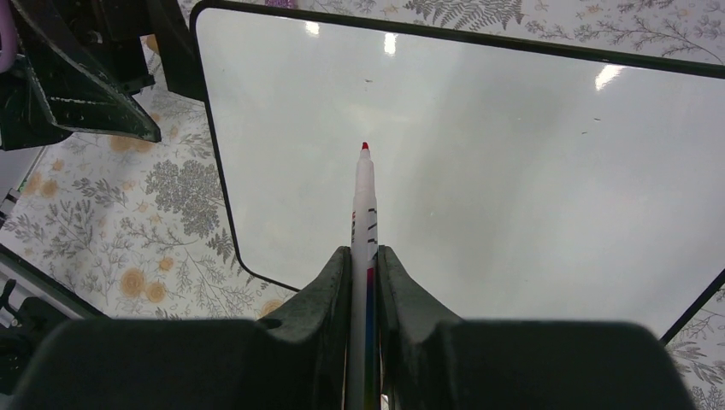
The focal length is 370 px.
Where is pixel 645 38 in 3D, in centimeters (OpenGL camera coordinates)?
(33.3, 20.4, -43.5)

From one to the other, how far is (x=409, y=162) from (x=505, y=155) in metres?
0.071

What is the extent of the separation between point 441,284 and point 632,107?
0.203 metres

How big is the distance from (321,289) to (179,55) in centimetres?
31.2

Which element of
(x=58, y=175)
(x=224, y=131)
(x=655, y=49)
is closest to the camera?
(x=224, y=131)

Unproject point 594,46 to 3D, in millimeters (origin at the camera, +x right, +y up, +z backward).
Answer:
(278, 198, -445)

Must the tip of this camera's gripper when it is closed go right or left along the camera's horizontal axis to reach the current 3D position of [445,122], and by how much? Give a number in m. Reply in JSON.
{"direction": "right", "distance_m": 0.056}

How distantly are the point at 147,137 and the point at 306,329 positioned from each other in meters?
0.258

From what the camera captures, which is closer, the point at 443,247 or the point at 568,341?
the point at 568,341

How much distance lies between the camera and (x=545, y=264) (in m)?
0.291

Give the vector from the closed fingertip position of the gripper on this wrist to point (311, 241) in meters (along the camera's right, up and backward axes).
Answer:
(-0.055, -0.015, -0.230)

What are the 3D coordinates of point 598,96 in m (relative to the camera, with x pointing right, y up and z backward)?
(0.136, 0.067, -0.215)

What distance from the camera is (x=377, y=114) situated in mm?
274

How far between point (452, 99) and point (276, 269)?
28.2 centimetres

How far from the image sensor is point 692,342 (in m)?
0.368

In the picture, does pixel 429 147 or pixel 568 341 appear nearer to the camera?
pixel 568 341

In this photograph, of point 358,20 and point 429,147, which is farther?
point 429,147

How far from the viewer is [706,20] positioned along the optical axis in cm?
42.7

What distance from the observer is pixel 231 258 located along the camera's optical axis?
48.1 cm

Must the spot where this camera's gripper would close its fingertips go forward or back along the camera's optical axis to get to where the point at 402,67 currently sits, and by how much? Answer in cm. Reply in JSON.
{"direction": "forward", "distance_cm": 9.9}

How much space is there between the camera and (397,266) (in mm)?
119

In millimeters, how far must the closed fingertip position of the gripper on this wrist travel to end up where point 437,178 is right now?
152

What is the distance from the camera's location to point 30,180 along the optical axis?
0.572 m

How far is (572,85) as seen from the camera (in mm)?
217

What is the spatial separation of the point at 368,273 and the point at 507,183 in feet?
0.586

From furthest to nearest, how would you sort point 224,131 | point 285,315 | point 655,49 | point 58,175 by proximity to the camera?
point 58,175 → point 655,49 → point 224,131 → point 285,315

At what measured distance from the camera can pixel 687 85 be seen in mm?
198
